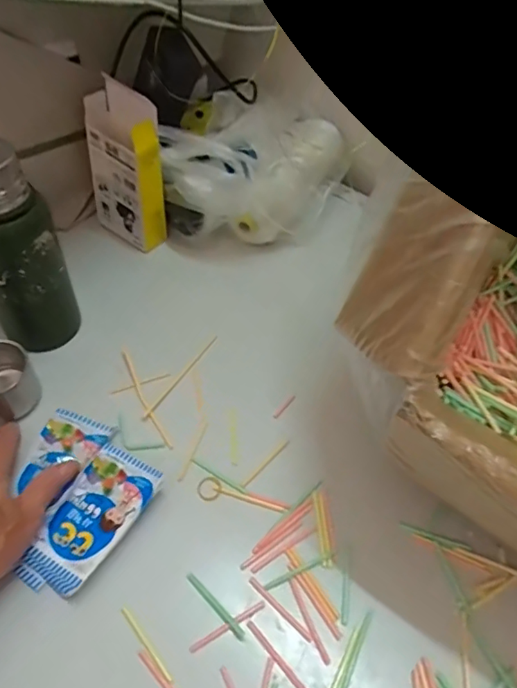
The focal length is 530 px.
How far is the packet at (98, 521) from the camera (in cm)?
42.1
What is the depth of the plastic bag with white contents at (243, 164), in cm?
63.8
